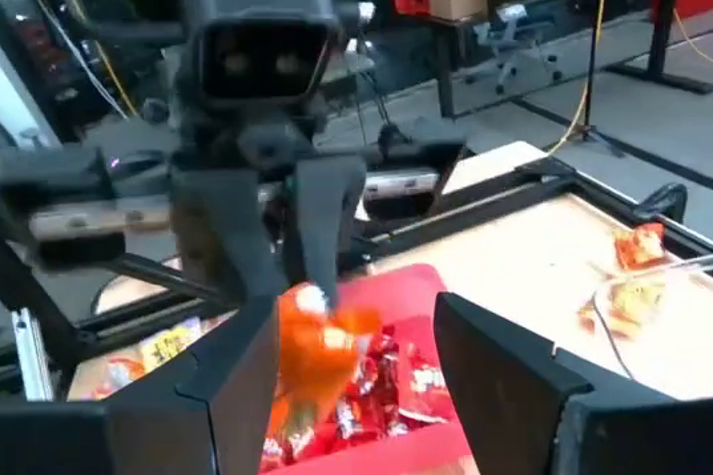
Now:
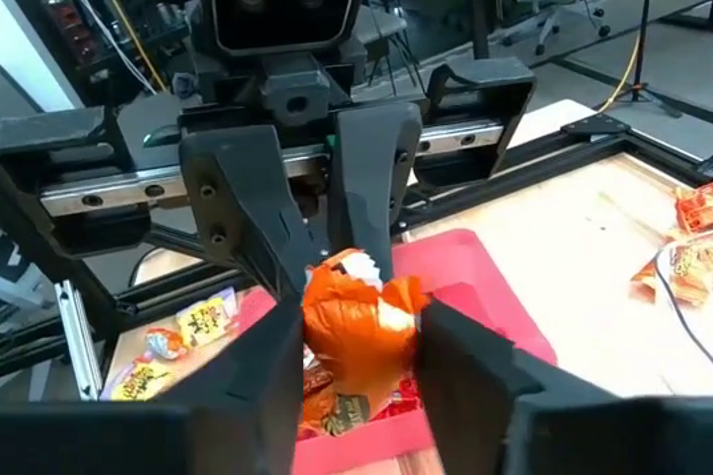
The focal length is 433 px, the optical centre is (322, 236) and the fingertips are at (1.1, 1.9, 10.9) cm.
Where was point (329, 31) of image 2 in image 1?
[297, 89]
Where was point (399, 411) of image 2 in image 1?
[362, 442]
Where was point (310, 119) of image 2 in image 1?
[277, 162]
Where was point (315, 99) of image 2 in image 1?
[282, 148]
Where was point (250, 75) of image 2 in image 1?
[228, 123]
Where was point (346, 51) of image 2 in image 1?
[310, 105]
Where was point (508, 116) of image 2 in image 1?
[443, 167]
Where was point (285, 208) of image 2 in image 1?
[256, 241]
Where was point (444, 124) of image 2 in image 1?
[393, 169]
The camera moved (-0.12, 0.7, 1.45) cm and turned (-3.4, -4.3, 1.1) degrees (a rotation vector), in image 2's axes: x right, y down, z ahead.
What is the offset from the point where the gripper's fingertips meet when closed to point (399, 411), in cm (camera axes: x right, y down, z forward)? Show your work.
In image 1: (362, 442)
Lens distortion: small
Corrected for the turn = (362, 442) rotated by (3.4, 4.3, -1.1) degrees = (397, 412)
Parallax in x = 397 - 399 = -2 px, too small to triangulate
Depth: about 34.4 cm
Right of the camera = (x - centre x) * depth / focal length = (399 - 322) * 34.4 / 433 = 6.1 cm
Down from the camera = (y - centre y) * depth / focal length = (411 - 236) * 34.4 / 433 = 13.9 cm
Offset = (right, down, depth) - fingertips = (6.1, 13.9, 34.4) - (1.1, 1.9, 10.9) = (5.0, 12.0, 23.5) cm
Would closing now pinch that exact spot? no
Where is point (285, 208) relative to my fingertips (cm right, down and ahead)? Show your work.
In image 1: (256, 241)
Lens distortion: small
Corrected for the turn = (256, 241) rotated by (3.4, 4.3, -1.1) degrees = (289, 216)
Parallax in y = 216 - 208 = 8 px, too small to triangulate
Depth: about 12.9 cm
Right of the camera = (x - centre x) * depth / focal length = (285 - 322) * 12.9 / 433 = -1.1 cm
Down from the camera = (y - centre y) * depth / focal length = (208 - 236) * 12.9 / 433 = -0.8 cm
Offset = (right, down, depth) - fingertips = (-1.1, -0.8, 12.9) - (1.1, 1.9, 10.9) = (-2.2, -2.7, 2.0) cm
Would closing now pinch that exact spot? no
